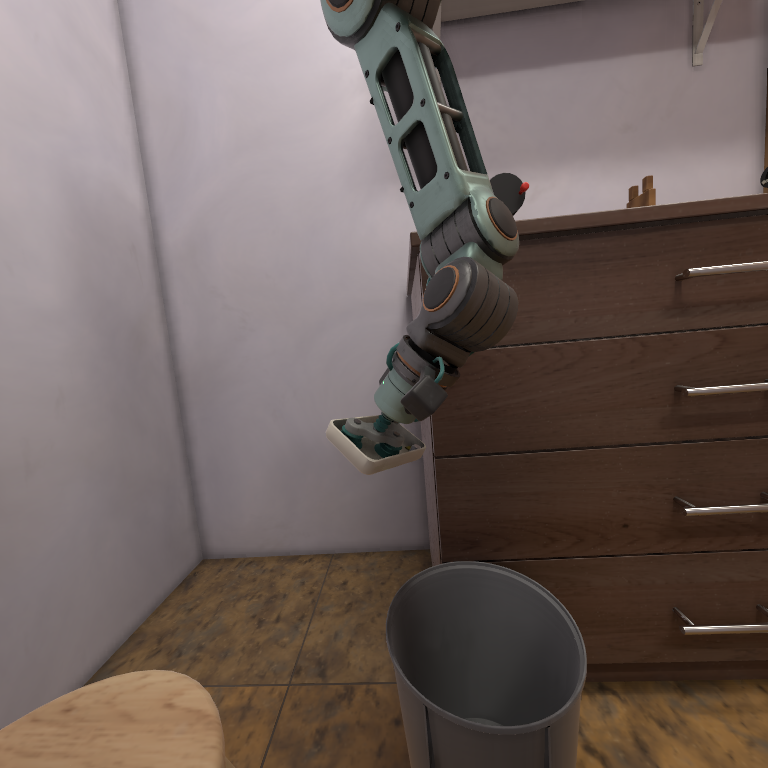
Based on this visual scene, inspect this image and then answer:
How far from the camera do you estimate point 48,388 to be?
2.102 ft

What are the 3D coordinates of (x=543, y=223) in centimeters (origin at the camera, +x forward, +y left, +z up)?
(46.5, -23.0, 23.1)

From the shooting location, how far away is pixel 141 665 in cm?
69.6

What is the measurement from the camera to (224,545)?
1048mm

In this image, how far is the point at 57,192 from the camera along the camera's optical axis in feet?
2.26

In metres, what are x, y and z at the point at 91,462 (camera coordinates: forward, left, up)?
(0.715, 0.648, -0.174)

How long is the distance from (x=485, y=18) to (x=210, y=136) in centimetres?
80.0

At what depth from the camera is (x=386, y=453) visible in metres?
0.36

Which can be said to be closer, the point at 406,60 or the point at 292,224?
the point at 406,60

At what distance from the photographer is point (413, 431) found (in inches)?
38.25

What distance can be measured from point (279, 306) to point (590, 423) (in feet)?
2.72

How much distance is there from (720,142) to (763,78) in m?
0.17

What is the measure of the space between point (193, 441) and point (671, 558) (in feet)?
3.86

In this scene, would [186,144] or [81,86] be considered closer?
[81,86]

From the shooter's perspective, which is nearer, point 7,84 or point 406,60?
point 406,60

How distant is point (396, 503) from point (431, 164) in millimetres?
902

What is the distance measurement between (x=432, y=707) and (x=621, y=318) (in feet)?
1.80

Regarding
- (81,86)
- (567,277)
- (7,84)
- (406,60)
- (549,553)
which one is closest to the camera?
(406,60)

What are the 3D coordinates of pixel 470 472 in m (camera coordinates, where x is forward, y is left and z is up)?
(0.523, -0.140, -0.144)

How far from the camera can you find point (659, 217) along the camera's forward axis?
455 mm

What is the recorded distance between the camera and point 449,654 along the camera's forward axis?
1.755ft

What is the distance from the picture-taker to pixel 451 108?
30.8 centimetres

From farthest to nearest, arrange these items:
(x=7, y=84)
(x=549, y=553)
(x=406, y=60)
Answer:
1. (x=7, y=84)
2. (x=549, y=553)
3. (x=406, y=60)
